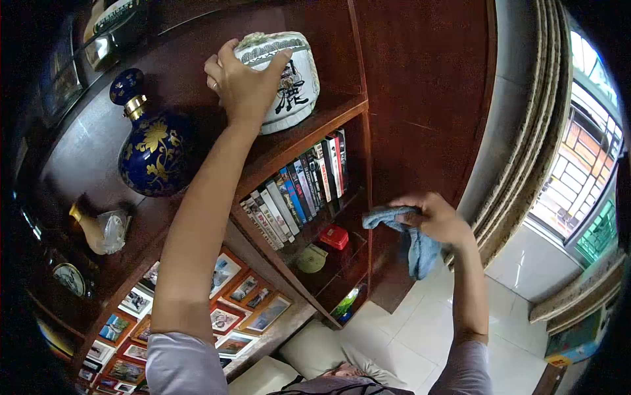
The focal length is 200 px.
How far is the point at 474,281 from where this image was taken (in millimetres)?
246

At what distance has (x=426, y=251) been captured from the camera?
0.326m

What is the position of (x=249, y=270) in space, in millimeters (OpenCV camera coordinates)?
(-262, 238, 639)

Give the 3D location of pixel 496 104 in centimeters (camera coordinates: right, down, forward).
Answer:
(99.2, -56.1, 73.9)

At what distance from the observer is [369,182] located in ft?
1.943

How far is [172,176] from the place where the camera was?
0.227 meters

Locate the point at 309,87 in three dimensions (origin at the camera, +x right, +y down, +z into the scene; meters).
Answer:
(-0.025, -0.195, 0.305)

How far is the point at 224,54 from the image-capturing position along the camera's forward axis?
201 millimetres

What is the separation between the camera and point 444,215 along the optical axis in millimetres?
275

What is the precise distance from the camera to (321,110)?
37.1 cm

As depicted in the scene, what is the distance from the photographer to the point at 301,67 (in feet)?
0.894

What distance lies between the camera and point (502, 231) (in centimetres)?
94.5
